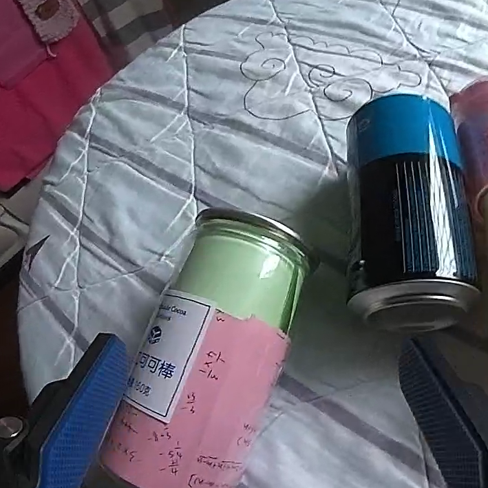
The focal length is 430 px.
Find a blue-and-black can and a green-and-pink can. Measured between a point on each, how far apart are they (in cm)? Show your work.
Blue-and-black can: pixel (409, 206), depth ≈ 17.7 cm
Green-and-pink can: pixel (213, 365), depth ≈ 16.6 cm
Offset in the image plane ≈ 10.6 cm
Depth offset = 17.7 − 16.6 = 1.1 cm
Total distance = √(offset in the image plane² + depth offset²) = √(10.6² + 1.1²) = 10.7 cm
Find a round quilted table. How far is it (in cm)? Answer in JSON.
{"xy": [337, 48], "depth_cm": 32.7}
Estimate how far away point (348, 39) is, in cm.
32.9
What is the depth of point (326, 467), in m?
0.181
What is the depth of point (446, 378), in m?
0.091
